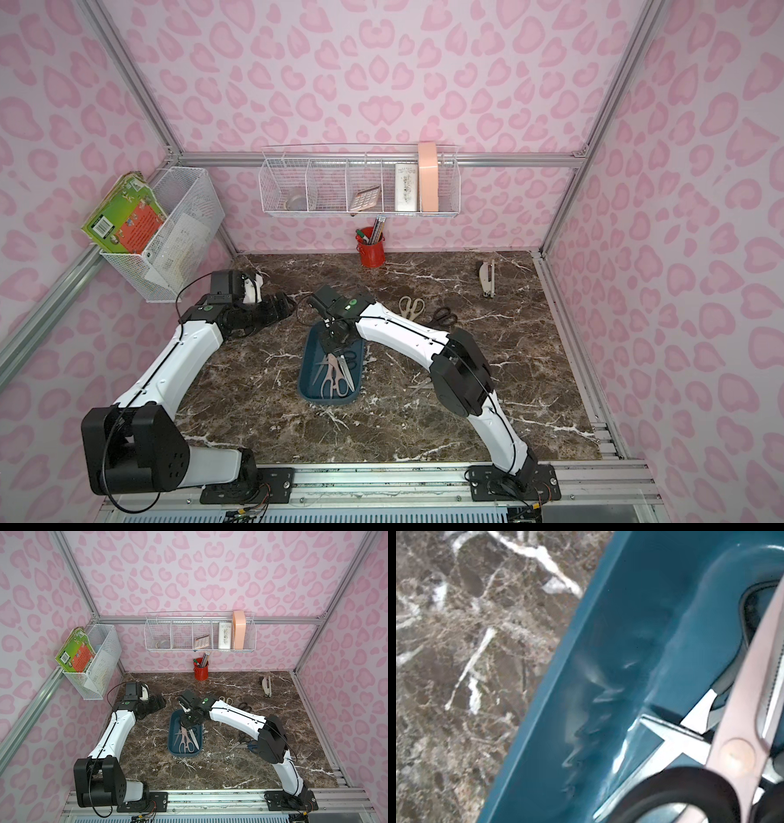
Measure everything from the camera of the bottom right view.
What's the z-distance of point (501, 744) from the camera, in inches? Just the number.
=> 10.1
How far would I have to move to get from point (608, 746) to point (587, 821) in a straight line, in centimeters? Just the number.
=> 4.3
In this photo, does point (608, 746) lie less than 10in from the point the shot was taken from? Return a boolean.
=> True
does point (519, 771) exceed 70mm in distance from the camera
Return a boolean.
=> True
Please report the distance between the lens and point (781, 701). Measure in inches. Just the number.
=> 6.1
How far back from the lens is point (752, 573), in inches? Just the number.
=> 6.6
